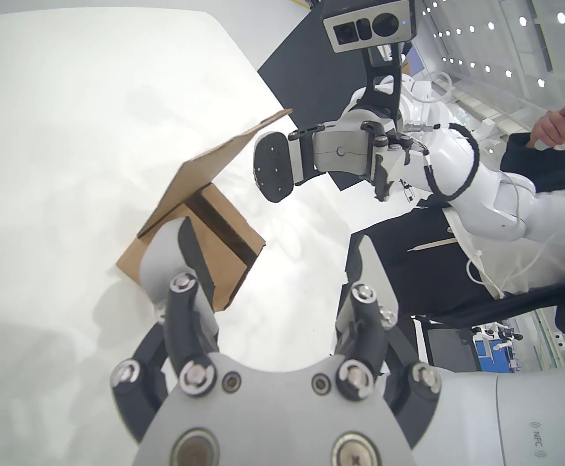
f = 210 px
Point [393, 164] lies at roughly 159 mm from the camera.
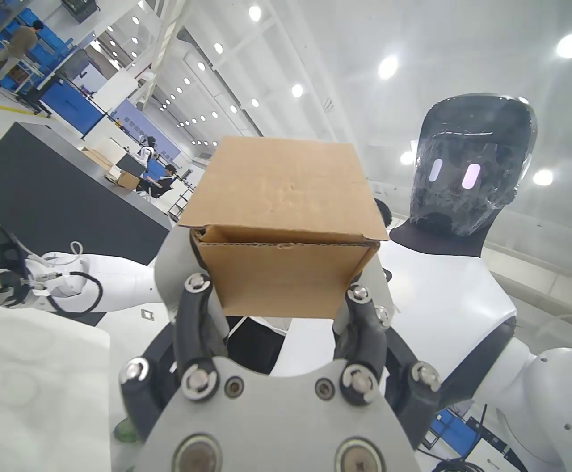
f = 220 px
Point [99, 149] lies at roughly 1976 mm from the camera.
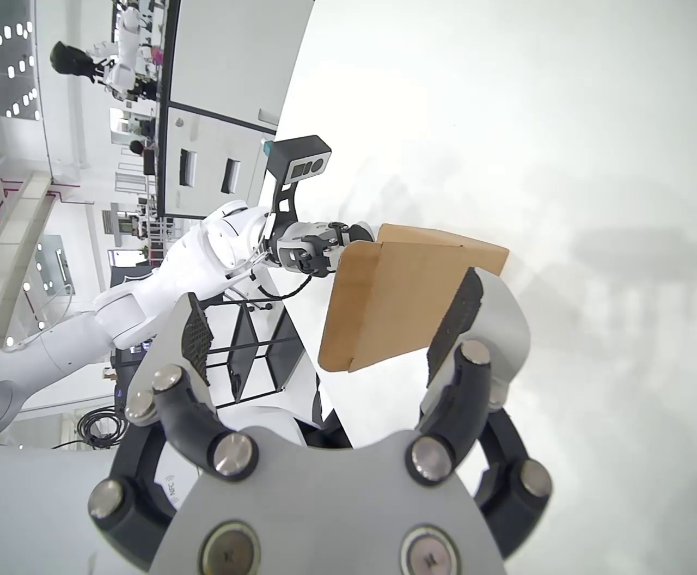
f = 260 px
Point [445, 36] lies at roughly 266 mm from the camera.
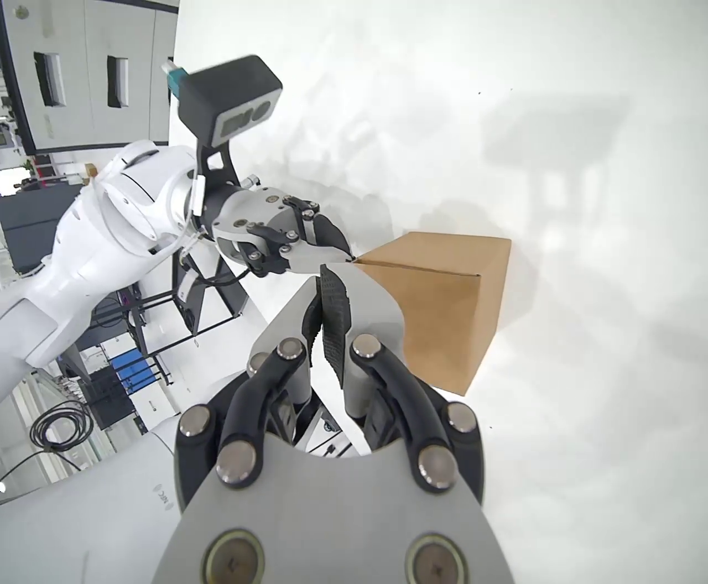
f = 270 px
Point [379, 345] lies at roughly 80 mm from the camera.
